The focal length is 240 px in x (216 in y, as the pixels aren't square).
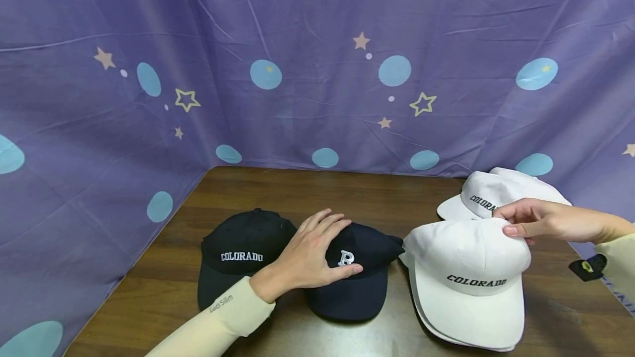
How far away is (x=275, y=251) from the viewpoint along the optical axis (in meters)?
0.47

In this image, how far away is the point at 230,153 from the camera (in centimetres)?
76.0

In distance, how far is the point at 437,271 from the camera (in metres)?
0.42

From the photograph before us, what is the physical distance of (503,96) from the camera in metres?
0.58

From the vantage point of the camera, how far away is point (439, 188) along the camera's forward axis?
73.4cm

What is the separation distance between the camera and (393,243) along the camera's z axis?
1.539 feet

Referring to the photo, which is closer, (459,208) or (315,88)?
(315,88)

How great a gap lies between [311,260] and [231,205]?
37.8cm

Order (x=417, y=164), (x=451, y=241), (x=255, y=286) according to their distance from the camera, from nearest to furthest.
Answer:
(x=255, y=286), (x=451, y=241), (x=417, y=164)

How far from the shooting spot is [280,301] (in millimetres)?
459

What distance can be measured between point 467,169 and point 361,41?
1.711 ft

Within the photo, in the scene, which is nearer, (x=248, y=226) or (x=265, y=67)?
(x=248, y=226)

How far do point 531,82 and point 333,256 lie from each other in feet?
2.04

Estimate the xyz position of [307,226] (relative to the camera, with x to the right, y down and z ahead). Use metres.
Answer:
(-0.030, 0.097, 0.429)

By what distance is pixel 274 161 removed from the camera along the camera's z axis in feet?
2.58

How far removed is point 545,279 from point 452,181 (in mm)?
361

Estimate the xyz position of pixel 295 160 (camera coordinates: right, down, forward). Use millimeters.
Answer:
(-94, -68, 772)

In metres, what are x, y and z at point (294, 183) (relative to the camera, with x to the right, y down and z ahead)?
(-0.094, 0.017, 0.745)

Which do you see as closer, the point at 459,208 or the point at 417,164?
the point at 459,208

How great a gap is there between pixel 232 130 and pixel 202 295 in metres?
0.48

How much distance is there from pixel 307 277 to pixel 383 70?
514 mm

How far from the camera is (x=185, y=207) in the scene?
25.54 inches

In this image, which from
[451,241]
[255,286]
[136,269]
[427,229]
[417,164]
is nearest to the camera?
[255,286]
